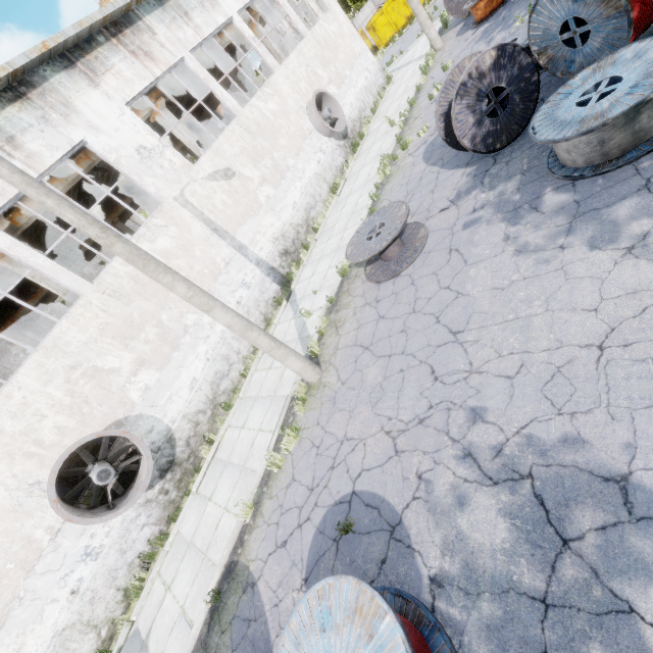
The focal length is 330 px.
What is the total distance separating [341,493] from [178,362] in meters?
7.14

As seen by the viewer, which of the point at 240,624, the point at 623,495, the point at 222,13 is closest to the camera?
the point at 623,495

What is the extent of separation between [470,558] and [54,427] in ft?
31.9

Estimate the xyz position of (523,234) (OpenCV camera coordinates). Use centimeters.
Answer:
(368, -172, 608)

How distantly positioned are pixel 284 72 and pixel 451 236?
14.1m

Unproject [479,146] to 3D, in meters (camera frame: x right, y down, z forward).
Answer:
(3.68, -4.35, 7.88)

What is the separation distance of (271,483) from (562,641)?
551cm

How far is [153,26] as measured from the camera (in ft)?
39.3

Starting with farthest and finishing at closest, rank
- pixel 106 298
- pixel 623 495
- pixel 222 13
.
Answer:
1. pixel 222 13
2. pixel 106 298
3. pixel 623 495

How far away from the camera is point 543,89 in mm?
8312

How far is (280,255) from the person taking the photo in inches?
546

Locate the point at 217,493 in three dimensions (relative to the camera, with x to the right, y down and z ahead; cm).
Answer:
(-289, 444, 870)

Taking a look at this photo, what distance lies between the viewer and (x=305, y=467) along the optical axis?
6797 mm

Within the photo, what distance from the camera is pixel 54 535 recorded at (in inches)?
314

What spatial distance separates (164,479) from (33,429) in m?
3.55

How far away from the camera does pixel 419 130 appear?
13.0 m

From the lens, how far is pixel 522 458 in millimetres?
4055

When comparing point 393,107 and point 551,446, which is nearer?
point 551,446

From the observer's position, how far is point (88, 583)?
8227mm

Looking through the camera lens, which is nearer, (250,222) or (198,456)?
(198,456)

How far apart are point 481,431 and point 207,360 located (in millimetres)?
9019

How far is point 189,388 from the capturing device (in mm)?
10586

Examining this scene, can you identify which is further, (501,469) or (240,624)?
(240,624)
